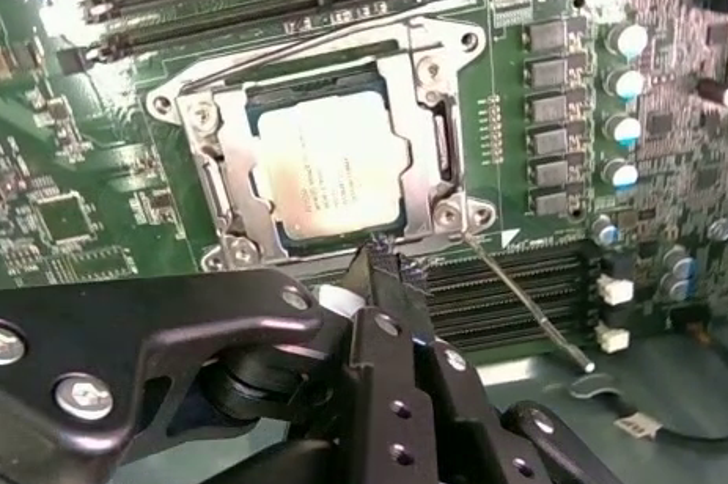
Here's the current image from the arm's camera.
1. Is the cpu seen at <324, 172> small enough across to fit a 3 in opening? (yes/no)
yes
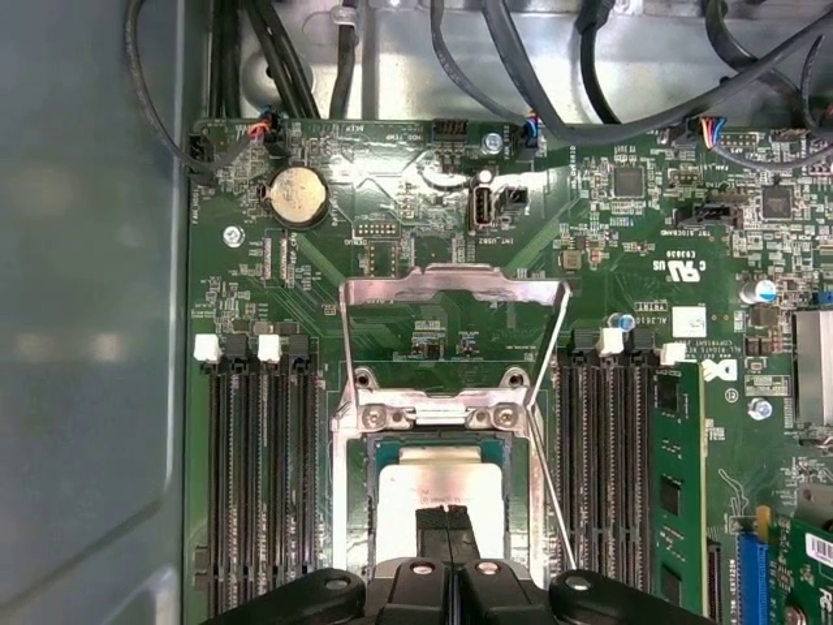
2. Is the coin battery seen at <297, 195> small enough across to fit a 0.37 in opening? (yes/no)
no
